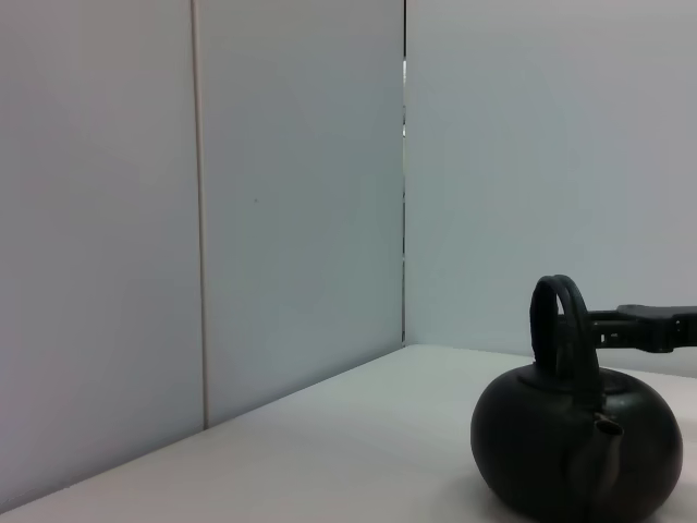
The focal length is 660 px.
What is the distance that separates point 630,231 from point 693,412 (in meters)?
0.25

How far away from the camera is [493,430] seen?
0.43 meters

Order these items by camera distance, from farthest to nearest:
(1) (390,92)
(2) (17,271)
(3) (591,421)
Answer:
(1) (390,92) → (2) (17,271) → (3) (591,421)

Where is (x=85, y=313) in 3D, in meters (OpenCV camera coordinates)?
(-0.194, 0.037, 0.508)

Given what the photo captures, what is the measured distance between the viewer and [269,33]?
671 mm

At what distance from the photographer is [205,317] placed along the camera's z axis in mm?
615

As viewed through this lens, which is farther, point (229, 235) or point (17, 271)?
point (229, 235)

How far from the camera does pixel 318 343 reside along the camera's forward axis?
778 millimetres

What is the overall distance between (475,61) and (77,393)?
64.6 cm

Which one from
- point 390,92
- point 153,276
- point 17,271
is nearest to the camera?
point 17,271

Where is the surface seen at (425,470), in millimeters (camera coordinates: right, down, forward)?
(65, 161, 519)

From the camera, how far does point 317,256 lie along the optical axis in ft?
2.52

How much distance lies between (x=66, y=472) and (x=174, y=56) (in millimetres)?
345

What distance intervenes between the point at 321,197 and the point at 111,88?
301 mm

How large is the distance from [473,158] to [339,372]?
1.113 ft

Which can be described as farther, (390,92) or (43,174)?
(390,92)

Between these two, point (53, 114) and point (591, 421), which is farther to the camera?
point (53, 114)

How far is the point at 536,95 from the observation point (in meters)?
0.85

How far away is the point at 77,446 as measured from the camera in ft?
1.67

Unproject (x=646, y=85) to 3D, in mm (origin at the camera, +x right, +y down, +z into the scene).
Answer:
(357, -210, 785)

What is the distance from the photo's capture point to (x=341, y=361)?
0.83 metres

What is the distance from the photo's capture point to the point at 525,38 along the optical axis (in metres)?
0.85

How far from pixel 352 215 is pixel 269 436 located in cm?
32.4
